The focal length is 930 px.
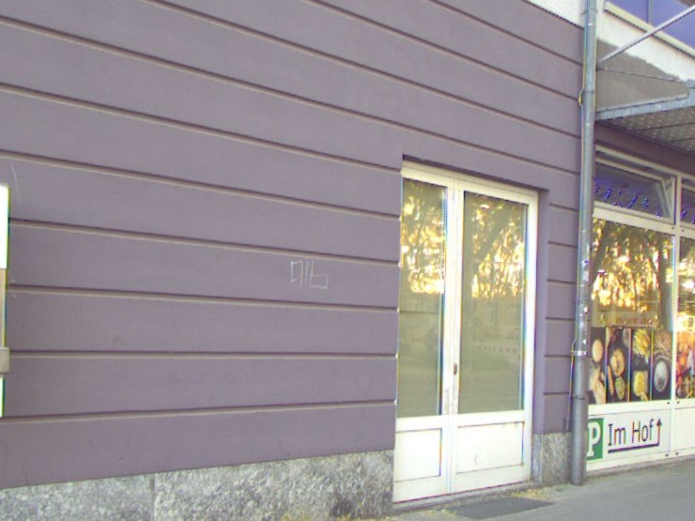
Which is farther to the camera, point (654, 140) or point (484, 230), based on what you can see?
point (654, 140)

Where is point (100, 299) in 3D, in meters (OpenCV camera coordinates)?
(-1.30, 0.20, 4.81)

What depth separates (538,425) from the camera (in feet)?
26.3

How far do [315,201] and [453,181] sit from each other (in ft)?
5.27

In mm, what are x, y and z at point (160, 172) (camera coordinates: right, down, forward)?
(-1038, -463, 5127)

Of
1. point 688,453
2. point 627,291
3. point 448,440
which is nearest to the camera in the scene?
point 448,440

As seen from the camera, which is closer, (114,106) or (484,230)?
(114,106)

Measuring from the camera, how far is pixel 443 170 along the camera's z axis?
23.5 feet

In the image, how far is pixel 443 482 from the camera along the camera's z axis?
708 centimetres

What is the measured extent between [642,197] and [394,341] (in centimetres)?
588

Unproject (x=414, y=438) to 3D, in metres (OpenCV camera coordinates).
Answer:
(0.49, 1.27, 6.86)

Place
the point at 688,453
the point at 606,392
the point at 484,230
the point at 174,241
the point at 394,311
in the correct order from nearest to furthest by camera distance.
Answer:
the point at 174,241
the point at 394,311
the point at 484,230
the point at 606,392
the point at 688,453

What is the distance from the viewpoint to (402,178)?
21.7 feet

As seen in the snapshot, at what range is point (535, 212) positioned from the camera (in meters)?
8.11

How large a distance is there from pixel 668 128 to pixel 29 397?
22.6 feet

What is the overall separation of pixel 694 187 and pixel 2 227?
347 inches

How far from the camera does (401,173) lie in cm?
663

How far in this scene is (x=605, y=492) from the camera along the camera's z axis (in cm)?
763

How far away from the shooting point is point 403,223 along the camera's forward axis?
6.81 meters

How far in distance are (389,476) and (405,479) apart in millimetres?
341

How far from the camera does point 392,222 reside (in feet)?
21.4

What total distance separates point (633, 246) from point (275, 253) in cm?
1395

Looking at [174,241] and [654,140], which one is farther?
[654,140]
